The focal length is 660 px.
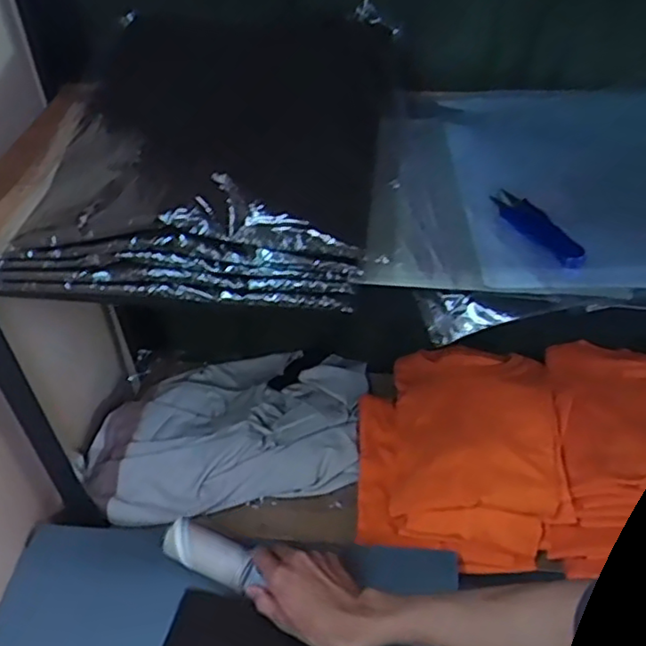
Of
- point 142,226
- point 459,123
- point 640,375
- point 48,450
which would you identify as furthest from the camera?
point 640,375

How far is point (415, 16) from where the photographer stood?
2.094 ft

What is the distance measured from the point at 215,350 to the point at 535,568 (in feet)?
1.893

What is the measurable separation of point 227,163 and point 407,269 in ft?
1.422

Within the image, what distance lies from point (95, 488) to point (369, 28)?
2.137 feet

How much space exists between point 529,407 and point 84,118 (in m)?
0.621

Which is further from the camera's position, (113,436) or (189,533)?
(113,436)

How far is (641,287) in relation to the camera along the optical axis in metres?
0.454

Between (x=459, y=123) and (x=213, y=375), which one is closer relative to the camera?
(x=459, y=123)

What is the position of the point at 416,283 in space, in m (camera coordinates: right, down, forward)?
(0.067, -0.028, 0.470)

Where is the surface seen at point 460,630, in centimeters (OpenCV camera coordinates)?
(12.2, 27.2, 58.2)

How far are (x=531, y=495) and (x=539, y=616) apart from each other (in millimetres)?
230

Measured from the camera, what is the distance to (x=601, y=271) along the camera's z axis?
46.2 centimetres

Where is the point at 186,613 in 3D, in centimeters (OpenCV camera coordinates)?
(-16.3, 34.6, 78.4)

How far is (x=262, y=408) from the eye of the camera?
959 mm

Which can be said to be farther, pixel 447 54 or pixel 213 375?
pixel 213 375

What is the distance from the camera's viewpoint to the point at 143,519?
0.853m

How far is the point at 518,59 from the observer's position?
0.673m

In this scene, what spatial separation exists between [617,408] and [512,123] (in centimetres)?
41.6

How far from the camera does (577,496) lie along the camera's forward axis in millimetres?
798

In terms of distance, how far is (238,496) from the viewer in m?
0.866

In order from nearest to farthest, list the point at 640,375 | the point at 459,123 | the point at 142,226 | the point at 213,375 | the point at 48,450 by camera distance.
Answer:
the point at 142,226, the point at 459,123, the point at 48,450, the point at 640,375, the point at 213,375

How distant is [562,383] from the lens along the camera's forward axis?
884 millimetres
